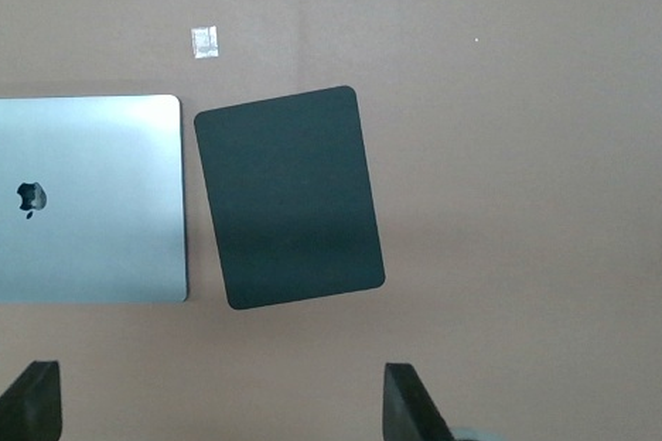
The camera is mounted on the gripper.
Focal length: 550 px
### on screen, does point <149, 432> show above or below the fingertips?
Below

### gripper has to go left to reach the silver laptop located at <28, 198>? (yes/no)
Yes

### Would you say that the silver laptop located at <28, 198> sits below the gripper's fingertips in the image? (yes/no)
No

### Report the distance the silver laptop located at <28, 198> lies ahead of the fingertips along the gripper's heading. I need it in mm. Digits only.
389

